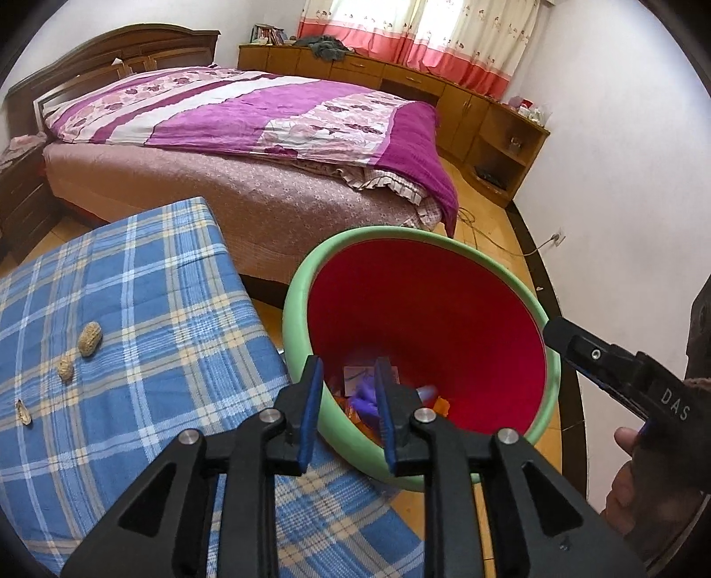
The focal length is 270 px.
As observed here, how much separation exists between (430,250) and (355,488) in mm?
238

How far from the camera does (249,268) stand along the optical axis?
25.58 inches

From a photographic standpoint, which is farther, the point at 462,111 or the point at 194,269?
the point at 462,111

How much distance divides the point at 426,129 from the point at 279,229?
32.30 inches

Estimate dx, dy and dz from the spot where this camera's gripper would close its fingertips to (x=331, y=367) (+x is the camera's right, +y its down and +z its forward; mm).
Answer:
(-31, 72, 259)

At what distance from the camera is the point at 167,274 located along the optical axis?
0.207 metres

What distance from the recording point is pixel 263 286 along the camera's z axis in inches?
27.05

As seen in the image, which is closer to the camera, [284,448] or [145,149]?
[284,448]

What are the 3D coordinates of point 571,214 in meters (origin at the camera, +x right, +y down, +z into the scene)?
(1.225, -0.447, 1.120)

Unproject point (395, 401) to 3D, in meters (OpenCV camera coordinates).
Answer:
(0.014, 0.036, 0.087)

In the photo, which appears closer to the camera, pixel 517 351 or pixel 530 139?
pixel 517 351

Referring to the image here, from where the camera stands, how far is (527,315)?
24.1cm

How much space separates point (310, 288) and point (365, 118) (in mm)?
900

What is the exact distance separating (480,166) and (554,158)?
86.6 cm

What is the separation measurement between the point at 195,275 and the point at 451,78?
10.408ft

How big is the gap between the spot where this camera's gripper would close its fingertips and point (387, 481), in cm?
8.1

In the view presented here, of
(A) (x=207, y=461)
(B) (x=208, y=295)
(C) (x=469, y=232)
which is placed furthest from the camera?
(C) (x=469, y=232)

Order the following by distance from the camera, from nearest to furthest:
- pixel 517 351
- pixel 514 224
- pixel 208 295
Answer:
1. pixel 208 295
2. pixel 517 351
3. pixel 514 224

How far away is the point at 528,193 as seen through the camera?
163.2 centimetres

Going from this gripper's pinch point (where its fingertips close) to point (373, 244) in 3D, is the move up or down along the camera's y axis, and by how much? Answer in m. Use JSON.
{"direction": "up", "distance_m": 0.083}

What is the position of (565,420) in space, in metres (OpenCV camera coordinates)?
(0.885, 0.524, 0.784)

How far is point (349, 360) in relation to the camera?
0.406 metres

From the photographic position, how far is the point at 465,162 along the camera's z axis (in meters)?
2.193

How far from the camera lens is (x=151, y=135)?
0.569 metres

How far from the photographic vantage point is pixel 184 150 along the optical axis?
1.838 feet

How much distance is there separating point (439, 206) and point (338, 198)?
0.213m

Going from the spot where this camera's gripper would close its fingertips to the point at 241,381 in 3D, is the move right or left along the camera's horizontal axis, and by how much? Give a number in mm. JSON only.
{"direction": "left", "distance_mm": 75}
